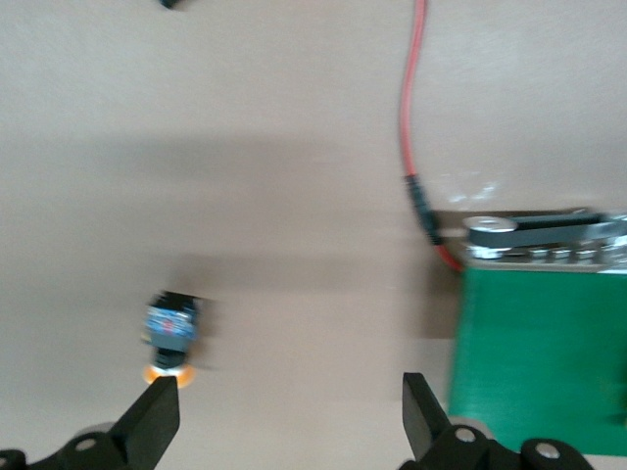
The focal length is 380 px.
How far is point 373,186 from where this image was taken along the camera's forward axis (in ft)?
0.958

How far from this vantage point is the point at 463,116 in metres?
0.271

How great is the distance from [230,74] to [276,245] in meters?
0.133

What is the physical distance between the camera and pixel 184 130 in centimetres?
28.5

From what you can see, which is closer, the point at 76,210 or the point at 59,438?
the point at 76,210

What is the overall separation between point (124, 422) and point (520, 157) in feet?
0.952

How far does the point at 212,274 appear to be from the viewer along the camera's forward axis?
326 mm

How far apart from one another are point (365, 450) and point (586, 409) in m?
0.206

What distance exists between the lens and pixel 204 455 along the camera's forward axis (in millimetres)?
398

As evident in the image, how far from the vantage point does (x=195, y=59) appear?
0.267 metres

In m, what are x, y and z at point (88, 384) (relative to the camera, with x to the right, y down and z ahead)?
(-0.226, 0.144, 0.374)

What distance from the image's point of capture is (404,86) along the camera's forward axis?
26.5cm

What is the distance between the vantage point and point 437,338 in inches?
13.18

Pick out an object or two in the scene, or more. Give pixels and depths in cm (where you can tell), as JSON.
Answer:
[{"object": "yellow button", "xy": [188, 376], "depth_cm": 34.6}, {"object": "red wire", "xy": [407, 117]}]

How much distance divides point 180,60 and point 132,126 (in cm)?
6.3

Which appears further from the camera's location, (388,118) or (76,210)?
(76,210)

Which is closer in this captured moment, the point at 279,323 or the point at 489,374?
the point at 489,374

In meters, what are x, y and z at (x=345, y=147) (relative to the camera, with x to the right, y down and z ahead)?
(0.021, -0.069, 0.283)
